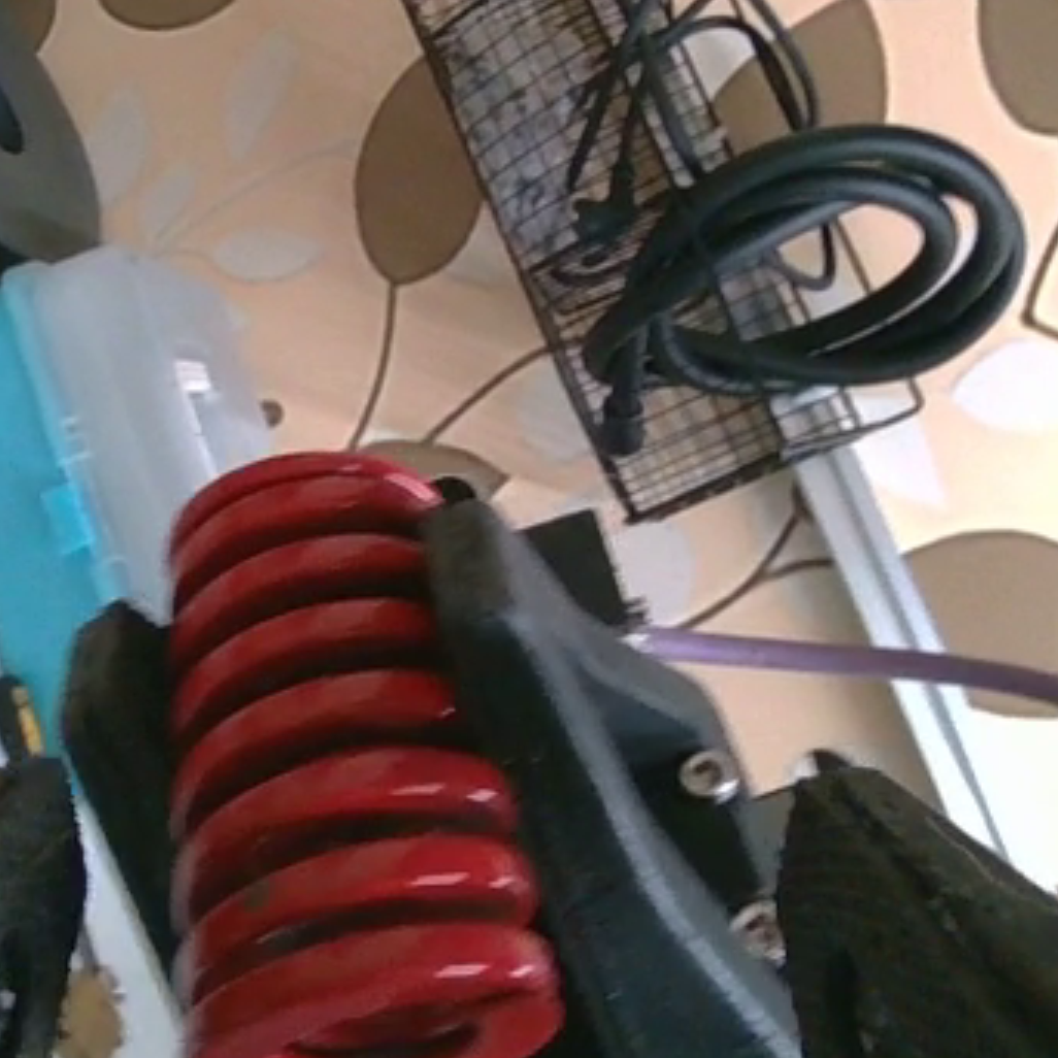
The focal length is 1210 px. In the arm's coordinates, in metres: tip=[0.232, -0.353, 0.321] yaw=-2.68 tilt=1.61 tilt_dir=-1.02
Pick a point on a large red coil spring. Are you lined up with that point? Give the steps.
Large red coil spring: at (366, 969)
Spot straight below the gripper: (446, 838)
Gap right in the picture ≈ 0.000 m
Gap up in the picture ≈ -0.012 m
Picture right, in the arm's axes = (cos(yaw), sin(yaw)) = (cos(-2.68), sin(-2.68)) = (-0.895, -0.445)
Picture up, in the arm's axes = (-sin(yaw), cos(yaw)) = (0.445, -0.895)
Move = gap right × picture right + gap up × picture up = 0.000 × (-0.895, -0.445) + (-0.012) × (0.445, -0.895) = (-0.005, 0.011) m
Goal = tip + move = (0.232, -0.353) + (-0.005, 0.011) = (0.227, -0.342) m
Distance to move = √((-0.005)² + 0.011²) = 0.012 m
Lined up (within 0.02 m)? 0.012 < 0.02, so yes
